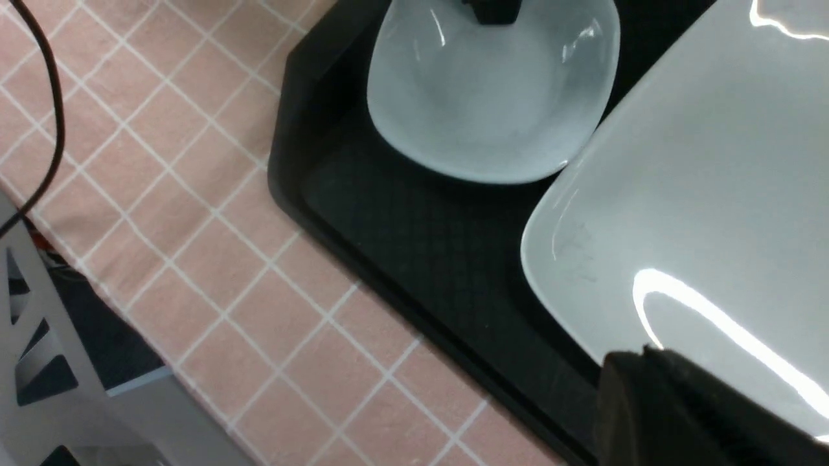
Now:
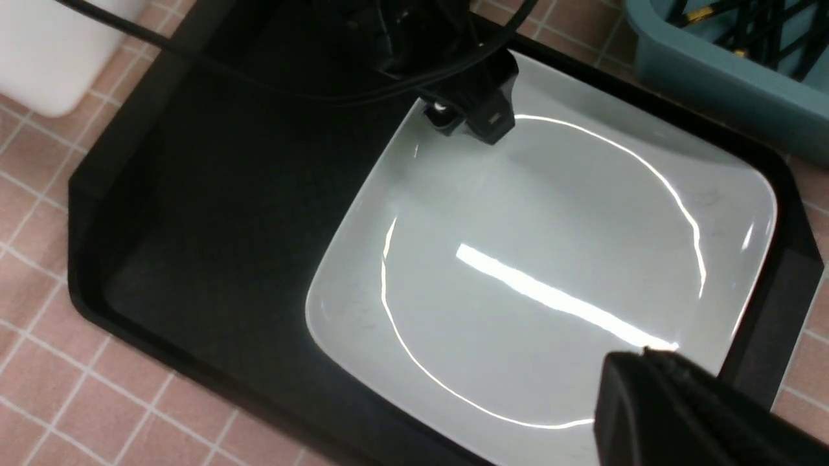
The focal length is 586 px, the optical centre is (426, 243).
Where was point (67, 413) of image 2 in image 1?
[242, 303]
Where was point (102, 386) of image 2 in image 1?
[281, 282]
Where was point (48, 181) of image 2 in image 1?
[262, 59]
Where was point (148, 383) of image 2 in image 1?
[329, 290]
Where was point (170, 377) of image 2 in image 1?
[352, 287]
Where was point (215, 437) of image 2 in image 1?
[390, 364]
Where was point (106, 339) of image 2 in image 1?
[294, 234]
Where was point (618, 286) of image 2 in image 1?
out of view
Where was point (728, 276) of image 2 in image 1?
out of view
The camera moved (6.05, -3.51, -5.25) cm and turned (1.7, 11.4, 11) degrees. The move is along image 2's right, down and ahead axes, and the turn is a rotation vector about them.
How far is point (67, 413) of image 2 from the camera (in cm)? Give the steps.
Same point in image 1: (242, 303)
Lens distortion: small
Without the rotation = (242, 303) rotated by (-1.7, -11.4, -11) degrees = (122, 376)
Shift in x = 122 − 67 = 55 px
Pixels from centre = 122 − 426 = -304 px
Depth = (focal length × move right − pixels from centre × move ahead) ÷ shift = (586 × 6.05 − (-304) × (-5.25)) ÷ 55 = (3545.3 − 1596) ÷ 55 = 1949.3 ÷ 55 = 35.4 cm
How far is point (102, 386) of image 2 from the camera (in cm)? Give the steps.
Same point in image 1: (281, 282)
Lens distortion: small
Without the rotation = (281, 282) rotated by (-1.7, -11.4, -11) degrees = (162, 344)
Shift in x = 162 − 102 = 60 px
Pixels from centre = 162 − 426 = -264 px
Depth = (focal length × move right − pixels from centre × move ahead) ÷ shift = (586 × 6.05 − (-264) × (-5.25)) ÷ 60 = (3545.3 − 1386) ÷ 60 = 2159.3 ÷ 60 = 36.0 cm
